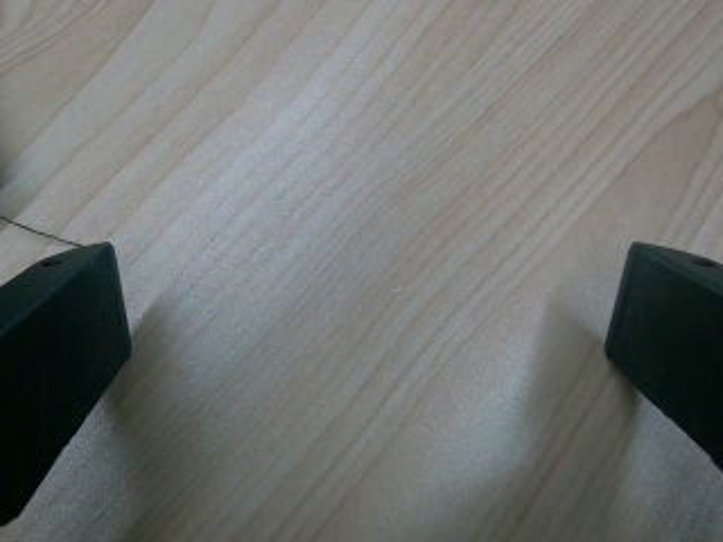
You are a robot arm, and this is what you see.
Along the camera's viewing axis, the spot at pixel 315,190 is 10.8cm out.
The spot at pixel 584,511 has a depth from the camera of 8.7cm.
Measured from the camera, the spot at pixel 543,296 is 10.2cm away.
